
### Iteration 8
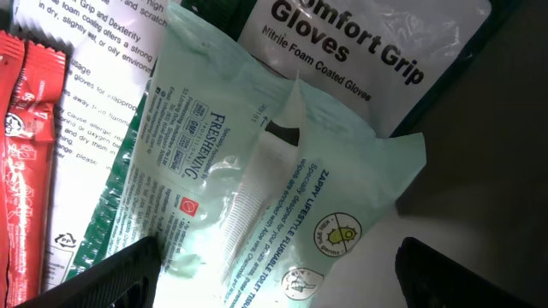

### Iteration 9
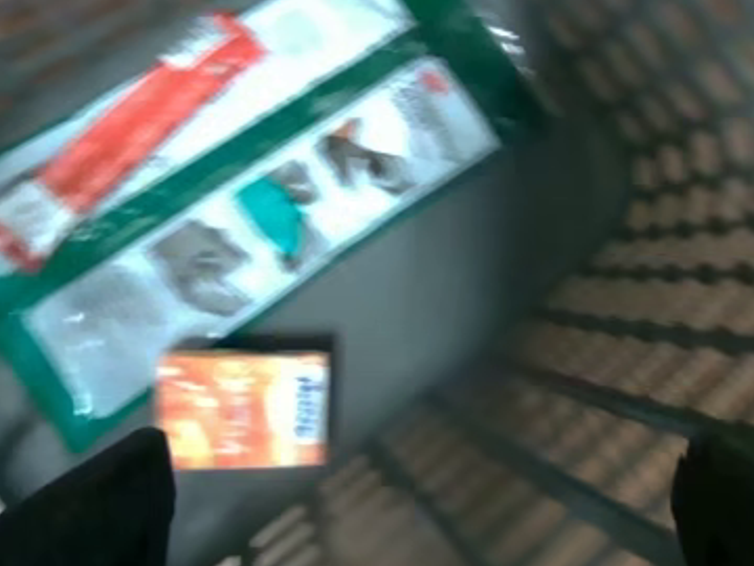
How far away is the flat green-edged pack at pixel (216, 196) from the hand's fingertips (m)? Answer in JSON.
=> {"value_m": 0.266}
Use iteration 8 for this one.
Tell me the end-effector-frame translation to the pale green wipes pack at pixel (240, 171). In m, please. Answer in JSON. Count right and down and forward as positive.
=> {"right_m": -0.009, "down_m": -0.035, "forward_m": -0.005}
